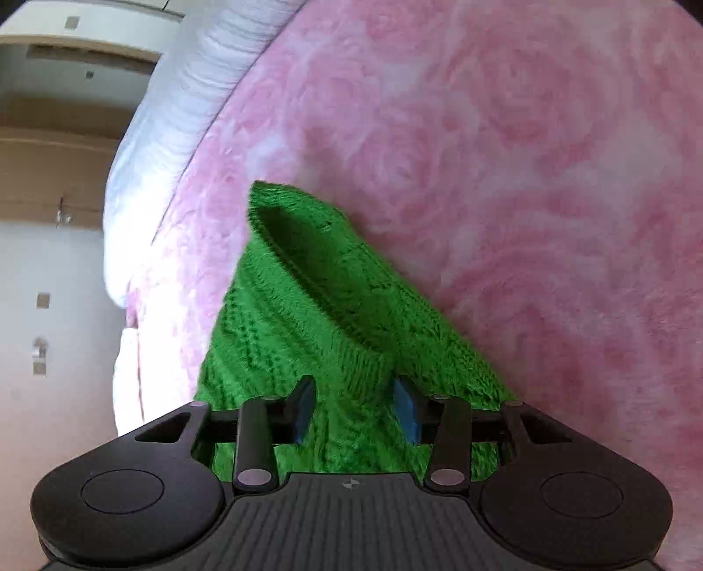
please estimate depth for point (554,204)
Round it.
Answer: approximately 12 centimeters
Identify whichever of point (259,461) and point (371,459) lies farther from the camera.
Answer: point (371,459)
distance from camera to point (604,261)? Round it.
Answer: approximately 11 centimeters
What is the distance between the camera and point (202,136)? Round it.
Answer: approximately 44 centimeters
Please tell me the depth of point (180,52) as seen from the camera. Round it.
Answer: approximately 31 centimeters
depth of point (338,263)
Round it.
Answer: approximately 17 centimeters
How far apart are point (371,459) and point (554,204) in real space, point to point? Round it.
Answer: approximately 15 centimeters
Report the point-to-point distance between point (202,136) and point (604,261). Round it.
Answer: approximately 54 centimeters
